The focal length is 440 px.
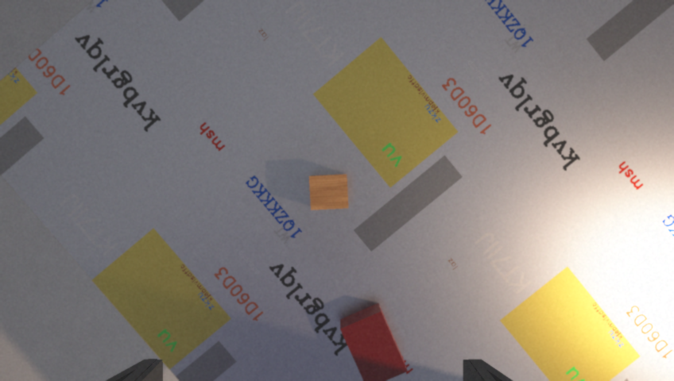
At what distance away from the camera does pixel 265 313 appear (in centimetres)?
47.5

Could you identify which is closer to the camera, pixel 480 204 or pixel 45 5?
pixel 480 204

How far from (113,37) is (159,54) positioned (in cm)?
5.1

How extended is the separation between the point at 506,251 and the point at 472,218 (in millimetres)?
51

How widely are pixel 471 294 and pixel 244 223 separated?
0.257 metres

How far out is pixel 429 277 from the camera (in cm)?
47.2

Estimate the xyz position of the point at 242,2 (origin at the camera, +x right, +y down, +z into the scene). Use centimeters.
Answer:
(-9.8, -19.6, 45.7)

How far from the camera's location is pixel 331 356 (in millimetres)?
477

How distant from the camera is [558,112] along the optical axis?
0.462 m

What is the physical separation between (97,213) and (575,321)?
528 mm

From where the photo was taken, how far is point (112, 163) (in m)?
0.467

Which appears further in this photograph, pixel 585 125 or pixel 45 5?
pixel 45 5

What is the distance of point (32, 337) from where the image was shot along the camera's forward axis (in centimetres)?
118.1

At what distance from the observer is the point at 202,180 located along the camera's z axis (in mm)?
467

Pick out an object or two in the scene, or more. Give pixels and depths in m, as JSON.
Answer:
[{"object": "block", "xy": [328, 191], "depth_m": 0.432}]

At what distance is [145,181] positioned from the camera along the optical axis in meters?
0.467

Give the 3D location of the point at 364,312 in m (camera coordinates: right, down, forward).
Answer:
(0.029, 0.129, 0.464)
